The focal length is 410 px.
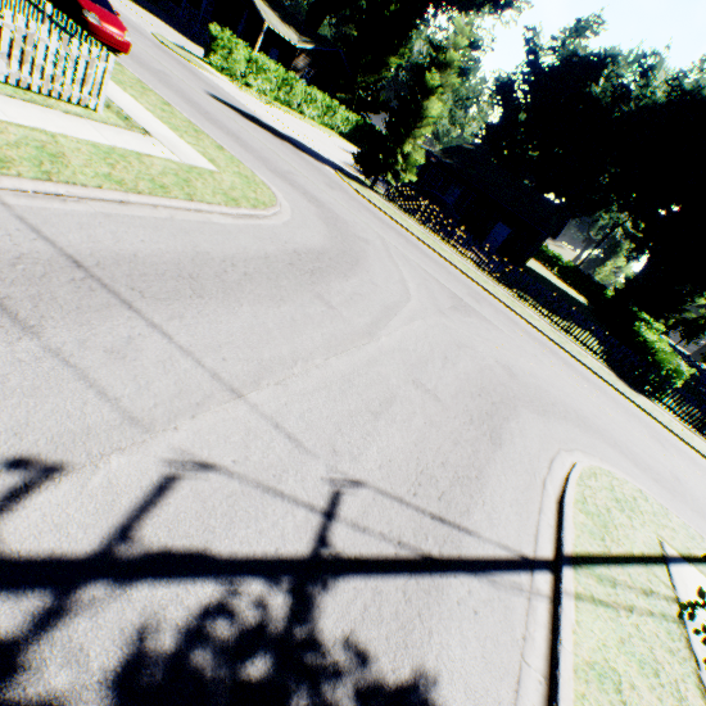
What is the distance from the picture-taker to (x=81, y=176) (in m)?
6.71

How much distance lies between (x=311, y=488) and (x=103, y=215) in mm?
5358

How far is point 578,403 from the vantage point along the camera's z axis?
12.5m

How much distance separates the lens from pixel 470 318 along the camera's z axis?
528 inches

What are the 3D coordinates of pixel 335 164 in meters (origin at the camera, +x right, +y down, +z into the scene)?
(-1.00, -11.05, 24.06)

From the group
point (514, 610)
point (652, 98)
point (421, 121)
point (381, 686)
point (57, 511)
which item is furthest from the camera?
point (652, 98)

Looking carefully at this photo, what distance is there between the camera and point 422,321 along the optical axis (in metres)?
10.6

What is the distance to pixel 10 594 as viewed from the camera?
251cm

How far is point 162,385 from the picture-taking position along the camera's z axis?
4.39 m

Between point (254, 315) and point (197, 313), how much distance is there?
100 cm

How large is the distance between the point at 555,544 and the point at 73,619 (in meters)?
6.00

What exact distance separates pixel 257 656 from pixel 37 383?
2927 mm

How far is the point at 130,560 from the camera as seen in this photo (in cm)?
299

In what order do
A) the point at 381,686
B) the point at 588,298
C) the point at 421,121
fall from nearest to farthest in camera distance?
the point at 381,686 → the point at 421,121 → the point at 588,298

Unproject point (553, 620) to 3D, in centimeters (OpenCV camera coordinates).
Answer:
(236, 314, 483)

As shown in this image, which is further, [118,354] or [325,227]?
[325,227]

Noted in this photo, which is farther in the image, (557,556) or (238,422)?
(557,556)

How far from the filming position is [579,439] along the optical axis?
10.1m

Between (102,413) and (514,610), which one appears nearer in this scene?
(102,413)

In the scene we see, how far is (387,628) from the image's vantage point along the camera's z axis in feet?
12.0

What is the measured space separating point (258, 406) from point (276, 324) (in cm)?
203

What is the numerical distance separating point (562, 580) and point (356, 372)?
401 centimetres

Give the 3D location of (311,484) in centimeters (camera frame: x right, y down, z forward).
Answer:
(-45, 142, 444)
